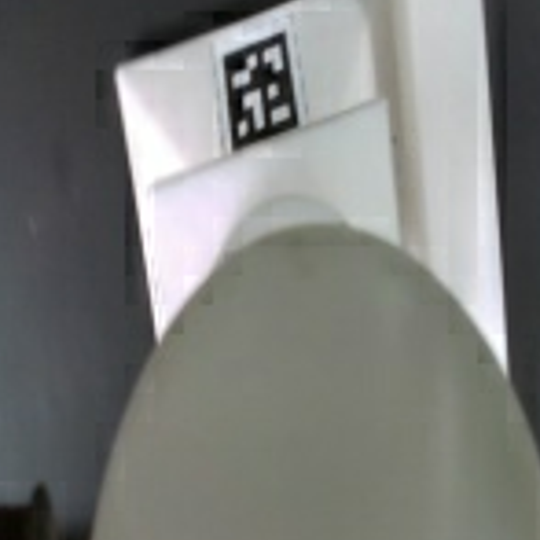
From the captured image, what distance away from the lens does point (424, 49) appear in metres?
0.161

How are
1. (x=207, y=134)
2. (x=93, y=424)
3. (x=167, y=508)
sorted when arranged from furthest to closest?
(x=93, y=424) → (x=207, y=134) → (x=167, y=508)

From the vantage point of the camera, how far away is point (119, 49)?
18.8 centimetres

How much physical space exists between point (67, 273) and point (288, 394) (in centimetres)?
14.3

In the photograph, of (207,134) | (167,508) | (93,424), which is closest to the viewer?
(167,508)

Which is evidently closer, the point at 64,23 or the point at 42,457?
the point at 64,23

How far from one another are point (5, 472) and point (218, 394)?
0.161 metres

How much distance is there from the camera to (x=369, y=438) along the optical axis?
0.073m

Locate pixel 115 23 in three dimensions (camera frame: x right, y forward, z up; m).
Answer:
(-0.050, 0.187, 0.045)

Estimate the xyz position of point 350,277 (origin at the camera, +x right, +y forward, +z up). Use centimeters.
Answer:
(1.1, 7.7, -0.1)

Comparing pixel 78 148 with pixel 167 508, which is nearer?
pixel 167 508

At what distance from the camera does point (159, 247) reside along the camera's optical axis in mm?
135

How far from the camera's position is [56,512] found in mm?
210

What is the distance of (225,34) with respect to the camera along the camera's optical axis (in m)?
0.182

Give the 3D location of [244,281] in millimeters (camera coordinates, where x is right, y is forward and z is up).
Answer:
(-3, 77, -1)

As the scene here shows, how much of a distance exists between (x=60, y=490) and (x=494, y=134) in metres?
0.167

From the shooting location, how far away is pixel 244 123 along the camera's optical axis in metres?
0.176

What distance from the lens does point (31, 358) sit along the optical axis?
0.662 ft

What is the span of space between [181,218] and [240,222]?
1.4cm

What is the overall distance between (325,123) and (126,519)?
7.7 centimetres

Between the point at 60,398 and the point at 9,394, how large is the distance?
0.057 feet

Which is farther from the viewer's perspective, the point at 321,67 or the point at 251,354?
the point at 321,67

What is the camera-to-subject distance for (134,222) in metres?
0.196
